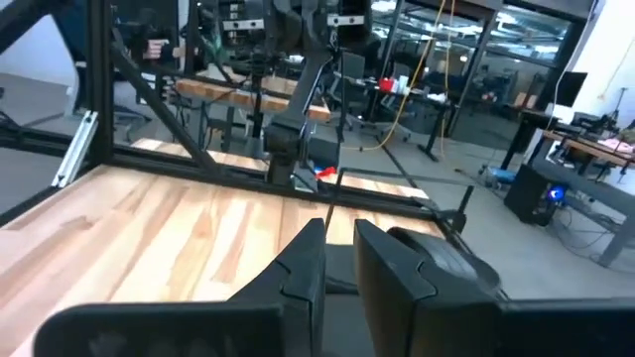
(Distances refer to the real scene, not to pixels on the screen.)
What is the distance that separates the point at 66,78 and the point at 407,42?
4.44 meters

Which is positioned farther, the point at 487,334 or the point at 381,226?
the point at 381,226

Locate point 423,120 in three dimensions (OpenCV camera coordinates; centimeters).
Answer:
(164.0, -84.1, 489.7)

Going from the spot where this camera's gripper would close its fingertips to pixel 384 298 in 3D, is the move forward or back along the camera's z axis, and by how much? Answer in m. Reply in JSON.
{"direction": "back", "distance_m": 0.034}

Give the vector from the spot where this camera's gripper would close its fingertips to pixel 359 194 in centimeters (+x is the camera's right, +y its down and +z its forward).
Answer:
(9.3, 2.5, 64.4)

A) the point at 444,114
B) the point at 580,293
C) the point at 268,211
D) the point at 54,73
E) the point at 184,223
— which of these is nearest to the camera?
the point at 184,223

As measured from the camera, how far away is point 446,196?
3245mm

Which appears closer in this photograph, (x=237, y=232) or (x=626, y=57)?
(x=237, y=232)

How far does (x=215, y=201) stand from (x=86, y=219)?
204mm

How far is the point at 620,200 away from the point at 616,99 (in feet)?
7.24

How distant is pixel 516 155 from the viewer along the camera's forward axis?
4.19m

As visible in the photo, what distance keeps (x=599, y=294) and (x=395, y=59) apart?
146.18 inches

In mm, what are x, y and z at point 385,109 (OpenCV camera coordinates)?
(1043, -983, 4790)

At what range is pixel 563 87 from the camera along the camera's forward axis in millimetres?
3384

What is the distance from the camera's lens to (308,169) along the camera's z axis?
2.364 ft

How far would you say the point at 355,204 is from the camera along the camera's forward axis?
2.342ft

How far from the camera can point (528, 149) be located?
12.768 ft

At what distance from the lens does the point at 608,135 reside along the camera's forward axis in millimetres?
3092

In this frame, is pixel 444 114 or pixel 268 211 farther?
pixel 444 114

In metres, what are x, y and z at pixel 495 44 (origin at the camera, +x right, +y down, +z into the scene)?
(2.647, -1.932, 4.692)

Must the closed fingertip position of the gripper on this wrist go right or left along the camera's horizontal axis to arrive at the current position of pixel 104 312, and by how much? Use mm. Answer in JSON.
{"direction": "left", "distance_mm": 34}

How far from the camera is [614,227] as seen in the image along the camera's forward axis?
2.75 meters

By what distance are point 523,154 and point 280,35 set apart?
179.17 inches

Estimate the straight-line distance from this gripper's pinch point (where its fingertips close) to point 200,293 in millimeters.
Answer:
353

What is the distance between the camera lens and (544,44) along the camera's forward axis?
460.3 cm

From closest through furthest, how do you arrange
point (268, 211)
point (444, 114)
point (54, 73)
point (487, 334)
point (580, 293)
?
point (487, 334) → point (268, 211) → point (580, 293) → point (54, 73) → point (444, 114)

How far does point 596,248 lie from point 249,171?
340.5 centimetres
